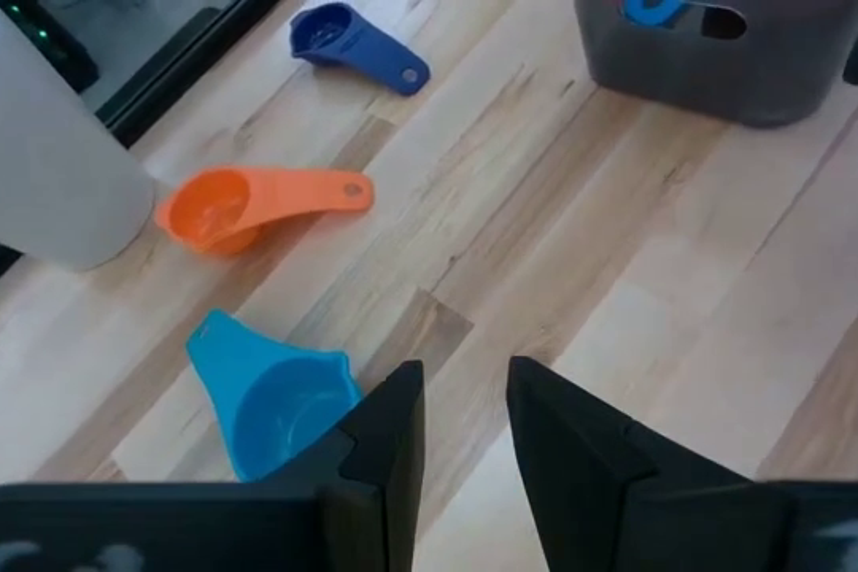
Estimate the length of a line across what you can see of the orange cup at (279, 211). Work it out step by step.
True span ~ 13.4 cm
Edges: (158, 211), (363, 211)
Span in the image = 363 - 158 = 205 px
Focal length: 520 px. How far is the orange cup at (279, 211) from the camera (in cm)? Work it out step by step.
Depth = focal length * true span / span in the image = 520 * 13.4 / 205 = 34.0 cm
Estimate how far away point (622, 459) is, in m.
0.06
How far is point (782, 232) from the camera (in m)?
0.23
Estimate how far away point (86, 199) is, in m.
0.34
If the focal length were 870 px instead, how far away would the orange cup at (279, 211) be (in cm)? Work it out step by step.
Depth = focal length * true span / span in the image = 870 * 13.4 / 205 = 56.9 cm
